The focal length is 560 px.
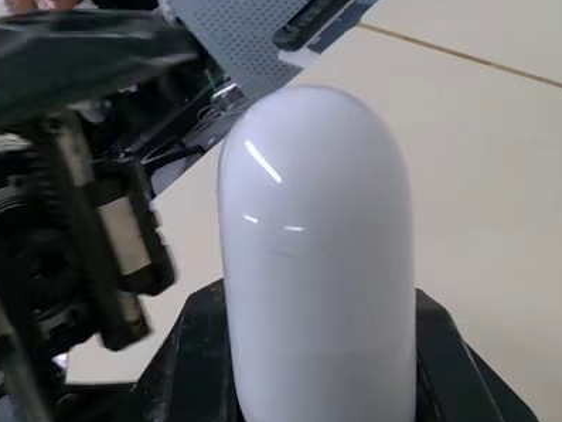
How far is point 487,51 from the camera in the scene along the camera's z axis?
39.8 cm

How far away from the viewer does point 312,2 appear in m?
1.066

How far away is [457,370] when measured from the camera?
0.221 ft

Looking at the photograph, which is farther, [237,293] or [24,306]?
[24,306]

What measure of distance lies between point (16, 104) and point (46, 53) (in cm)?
1.1

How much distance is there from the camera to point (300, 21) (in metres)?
1.029

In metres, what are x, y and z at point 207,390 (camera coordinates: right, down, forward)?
(-0.008, 0.020, 0.062)

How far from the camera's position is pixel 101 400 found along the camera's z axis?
0.424 ft

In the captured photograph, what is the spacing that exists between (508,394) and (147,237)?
94 mm

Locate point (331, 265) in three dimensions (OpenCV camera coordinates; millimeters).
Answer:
(5, 6, 59)

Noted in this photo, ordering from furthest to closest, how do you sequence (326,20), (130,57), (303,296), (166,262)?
(326,20) → (166,262) → (130,57) → (303,296)

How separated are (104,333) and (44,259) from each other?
0.90 inches

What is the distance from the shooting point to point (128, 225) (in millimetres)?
133

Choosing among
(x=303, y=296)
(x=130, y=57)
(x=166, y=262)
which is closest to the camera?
(x=303, y=296)

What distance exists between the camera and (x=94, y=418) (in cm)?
12.9

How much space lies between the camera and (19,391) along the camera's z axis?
12.3 cm

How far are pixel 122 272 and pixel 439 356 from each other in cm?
8.4

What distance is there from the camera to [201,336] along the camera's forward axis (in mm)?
71

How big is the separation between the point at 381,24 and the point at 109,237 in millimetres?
479

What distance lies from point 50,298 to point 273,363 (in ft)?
0.285

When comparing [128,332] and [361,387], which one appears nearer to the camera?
[361,387]

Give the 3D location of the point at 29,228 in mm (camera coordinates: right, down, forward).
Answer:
(-59, 4, 127)
